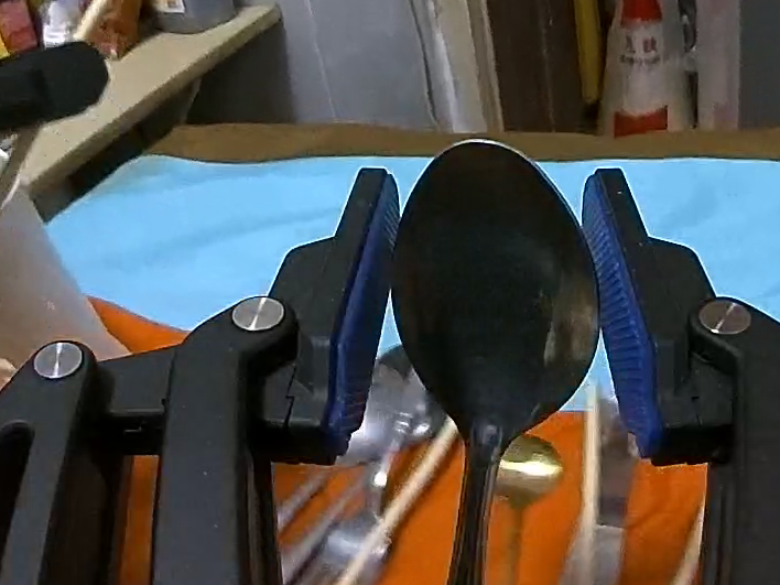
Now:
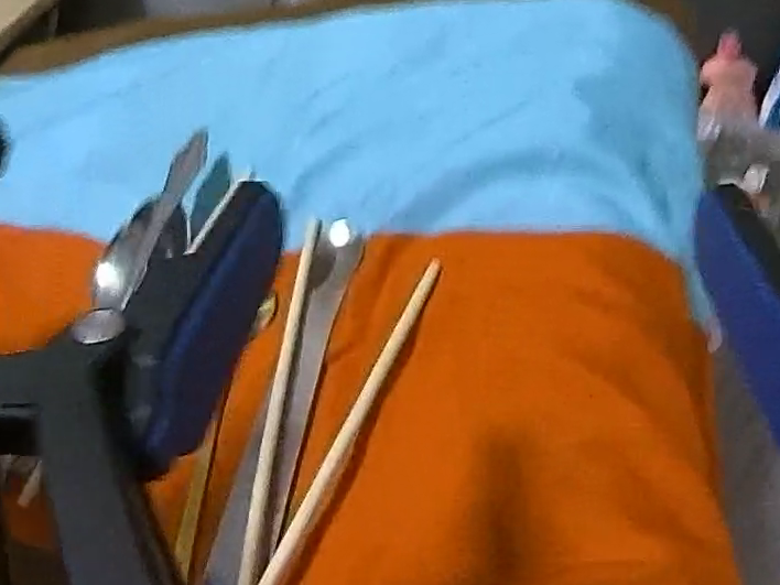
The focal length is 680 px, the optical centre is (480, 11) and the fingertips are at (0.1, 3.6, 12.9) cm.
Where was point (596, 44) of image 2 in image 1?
out of view
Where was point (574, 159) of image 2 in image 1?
out of view
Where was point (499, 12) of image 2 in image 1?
[757, 175]
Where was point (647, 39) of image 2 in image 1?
out of view
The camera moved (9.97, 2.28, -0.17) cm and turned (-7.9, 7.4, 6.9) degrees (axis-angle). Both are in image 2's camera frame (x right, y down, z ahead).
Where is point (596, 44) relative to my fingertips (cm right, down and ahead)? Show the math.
Match in image 1: out of view, so can't triangulate
Depth by eye ~ 32.5 cm
Right of the camera = (x - centre x) * depth / focal length = (596 - 480) * 32.5 / 680 = 5.5 cm
Down from the camera = (y - centre y) * depth / focal length = (44 - 11) * 32.5 / 680 = 1.6 cm
Offset = (right, down, depth) - fingertips = (5.5, 1.6, 32.5) - (0.1, 3.6, 12.9) = (5.4, -2.0, 19.6) cm
Between the fingers? no
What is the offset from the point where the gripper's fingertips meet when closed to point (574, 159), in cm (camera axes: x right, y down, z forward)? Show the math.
Match in image 1: out of view, so can't triangulate
Depth by eye ~ 27.1 cm
Right of the camera ~ 3.9 cm
Down from the camera ~ 6.0 cm
Offset = (right, down, depth) - fingertips = (3.9, 6.0, 27.1) - (0.1, 3.6, 12.9) = (3.8, 2.4, 14.2) cm
Between the fingers? no
